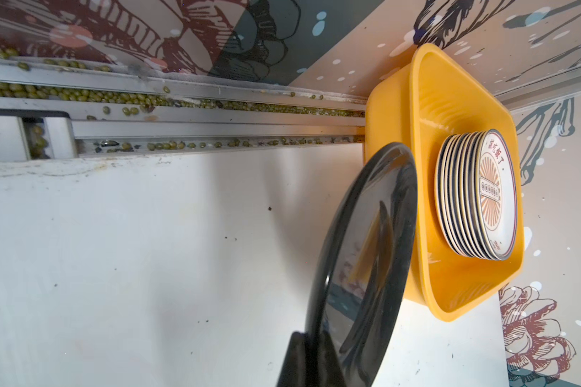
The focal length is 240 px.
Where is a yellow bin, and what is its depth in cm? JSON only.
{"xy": [429, 102], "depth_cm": 32.8}
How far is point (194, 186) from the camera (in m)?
0.157
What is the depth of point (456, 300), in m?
0.253
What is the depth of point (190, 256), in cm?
15.3
